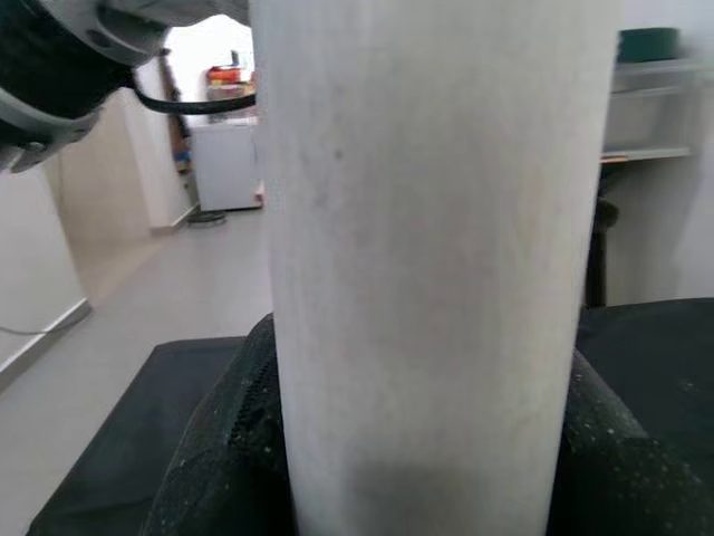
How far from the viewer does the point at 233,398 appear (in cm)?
6.3

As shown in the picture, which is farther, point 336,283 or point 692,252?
point 692,252

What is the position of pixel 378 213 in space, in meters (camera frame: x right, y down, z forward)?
(0.002, -0.006, 0.052)

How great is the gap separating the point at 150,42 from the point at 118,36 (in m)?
0.013

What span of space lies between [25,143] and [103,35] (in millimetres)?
71

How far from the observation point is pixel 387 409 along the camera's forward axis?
0.174 ft

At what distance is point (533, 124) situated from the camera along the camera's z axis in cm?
4.9

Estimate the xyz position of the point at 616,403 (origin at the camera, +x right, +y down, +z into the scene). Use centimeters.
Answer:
(3.7, 2.0, 6.4)

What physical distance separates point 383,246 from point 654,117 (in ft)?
3.362

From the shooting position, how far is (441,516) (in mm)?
55

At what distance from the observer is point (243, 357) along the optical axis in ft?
0.231

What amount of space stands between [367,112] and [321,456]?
0.136 ft

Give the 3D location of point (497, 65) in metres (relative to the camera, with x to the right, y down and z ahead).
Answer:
(0.015, -0.021, 0.047)

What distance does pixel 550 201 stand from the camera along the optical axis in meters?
0.053

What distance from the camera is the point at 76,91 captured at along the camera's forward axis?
0.647 ft

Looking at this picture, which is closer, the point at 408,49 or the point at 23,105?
the point at 408,49

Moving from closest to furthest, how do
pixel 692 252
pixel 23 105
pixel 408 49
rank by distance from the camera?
pixel 408 49 → pixel 23 105 → pixel 692 252

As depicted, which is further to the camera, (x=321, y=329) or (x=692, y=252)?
(x=692, y=252)

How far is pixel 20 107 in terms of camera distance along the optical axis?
19.1 cm

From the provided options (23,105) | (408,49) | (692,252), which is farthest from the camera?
(692,252)

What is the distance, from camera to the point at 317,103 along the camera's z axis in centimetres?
5.1
